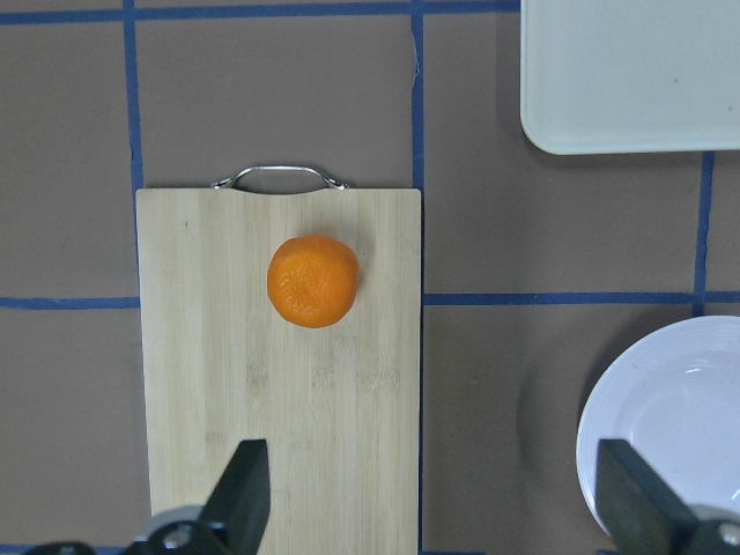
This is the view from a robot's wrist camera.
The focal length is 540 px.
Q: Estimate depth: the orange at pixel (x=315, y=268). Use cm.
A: about 38.6 cm
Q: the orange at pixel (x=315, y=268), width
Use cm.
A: about 6.6 cm
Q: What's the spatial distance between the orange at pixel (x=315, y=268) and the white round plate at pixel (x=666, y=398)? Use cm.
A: about 32.4 cm
